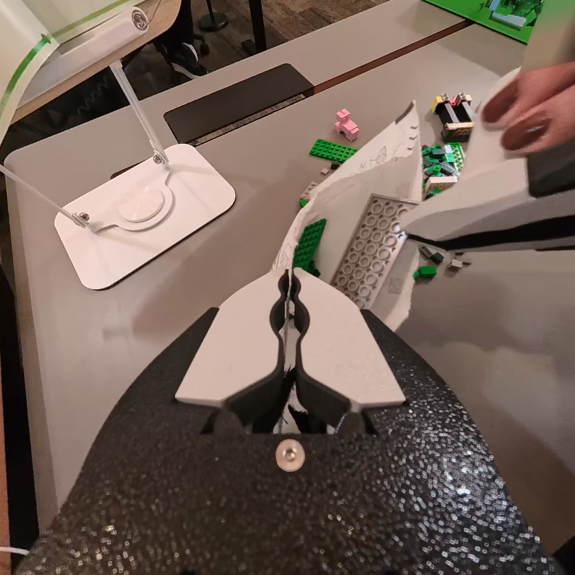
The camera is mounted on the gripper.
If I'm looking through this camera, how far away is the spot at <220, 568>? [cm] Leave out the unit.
3.7
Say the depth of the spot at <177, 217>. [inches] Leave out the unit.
12.9
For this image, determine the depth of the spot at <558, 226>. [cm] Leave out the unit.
9.7
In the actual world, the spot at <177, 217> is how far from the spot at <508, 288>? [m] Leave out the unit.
0.405
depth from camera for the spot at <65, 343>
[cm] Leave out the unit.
27.3
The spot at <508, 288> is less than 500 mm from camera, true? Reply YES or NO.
YES
